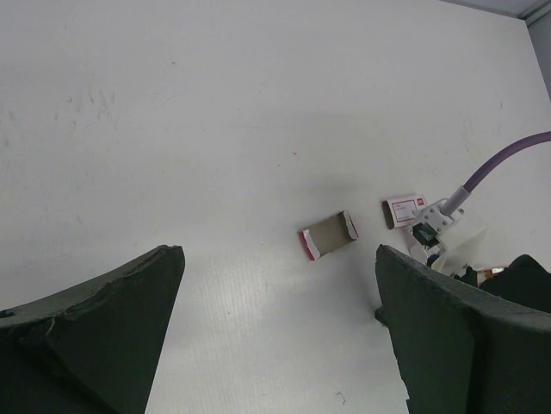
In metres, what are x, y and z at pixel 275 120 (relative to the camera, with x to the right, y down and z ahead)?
(0.000, -0.112, 0.422)

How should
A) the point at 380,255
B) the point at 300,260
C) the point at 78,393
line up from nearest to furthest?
the point at 78,393, the point at 380,255, the point at 300,260

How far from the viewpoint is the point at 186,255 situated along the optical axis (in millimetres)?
348

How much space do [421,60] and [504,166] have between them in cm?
23.2

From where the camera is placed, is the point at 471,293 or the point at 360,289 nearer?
the point at 471,293

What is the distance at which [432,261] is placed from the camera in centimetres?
30.2

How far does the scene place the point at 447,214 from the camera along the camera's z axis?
0.956 feet

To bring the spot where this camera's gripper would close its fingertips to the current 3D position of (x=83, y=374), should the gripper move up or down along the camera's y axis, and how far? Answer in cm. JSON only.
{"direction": "down", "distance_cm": 2.0}

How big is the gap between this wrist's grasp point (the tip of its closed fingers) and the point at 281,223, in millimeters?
247

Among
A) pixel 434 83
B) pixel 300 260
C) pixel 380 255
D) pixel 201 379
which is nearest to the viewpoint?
pixel 380 255

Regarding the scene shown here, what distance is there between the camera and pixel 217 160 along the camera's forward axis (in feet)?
1.253

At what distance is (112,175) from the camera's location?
33.6 cm

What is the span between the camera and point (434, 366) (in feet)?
0.303

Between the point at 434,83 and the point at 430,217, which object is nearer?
the point at 430,217

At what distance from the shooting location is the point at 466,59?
60.1 centimetres

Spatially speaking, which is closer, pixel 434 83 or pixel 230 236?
pixel 230 236

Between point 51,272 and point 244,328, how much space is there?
191 mm

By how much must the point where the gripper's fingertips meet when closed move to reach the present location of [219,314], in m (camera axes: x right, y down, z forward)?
(-0.059, 0.089, 0.199)

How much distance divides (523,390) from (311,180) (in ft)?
1.213

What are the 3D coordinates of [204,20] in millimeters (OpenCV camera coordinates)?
(-88, -234, 413)

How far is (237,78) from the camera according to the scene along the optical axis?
0.413 m

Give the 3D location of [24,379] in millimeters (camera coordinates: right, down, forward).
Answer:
(-46, 31, 62)

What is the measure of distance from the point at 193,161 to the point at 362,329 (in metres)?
0.281

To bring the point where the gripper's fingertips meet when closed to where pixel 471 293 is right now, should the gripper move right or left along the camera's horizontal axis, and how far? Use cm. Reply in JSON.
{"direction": "right", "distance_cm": 5.2}

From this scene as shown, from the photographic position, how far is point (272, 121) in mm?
420

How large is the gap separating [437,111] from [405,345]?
52.3cm

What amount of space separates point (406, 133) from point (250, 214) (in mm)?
283
